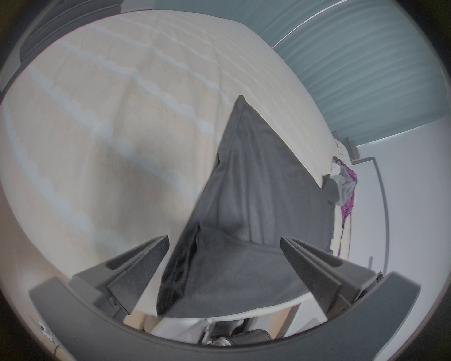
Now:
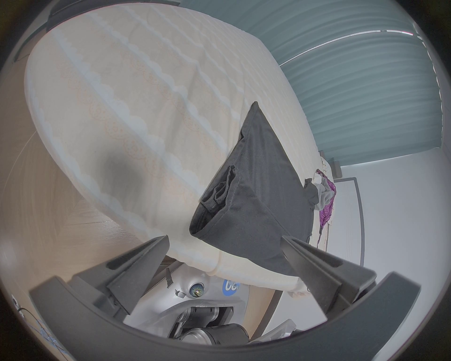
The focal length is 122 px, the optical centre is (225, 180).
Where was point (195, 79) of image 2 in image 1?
[132, 97]
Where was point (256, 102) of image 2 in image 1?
[241, 97]
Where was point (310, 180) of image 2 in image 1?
[328, 175]
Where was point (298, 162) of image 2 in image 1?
[312, 158]
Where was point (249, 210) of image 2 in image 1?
[241, 264]
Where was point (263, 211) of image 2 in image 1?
[264, 253]
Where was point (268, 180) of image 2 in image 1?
[270, 208]
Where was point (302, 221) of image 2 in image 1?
[322, 230]
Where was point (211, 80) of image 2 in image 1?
[161, 86]
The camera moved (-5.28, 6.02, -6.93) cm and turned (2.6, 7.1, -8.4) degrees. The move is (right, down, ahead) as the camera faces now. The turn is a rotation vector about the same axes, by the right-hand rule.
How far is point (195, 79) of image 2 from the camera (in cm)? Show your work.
In image 1: (132, 97)
Lens distortion: too large to triangulate
Depth ~ 16.0 cm
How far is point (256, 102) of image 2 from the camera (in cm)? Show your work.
In image 1: (241, 97)
Lens distortion: too large to triangulate
Depth ~ 27.7 cm
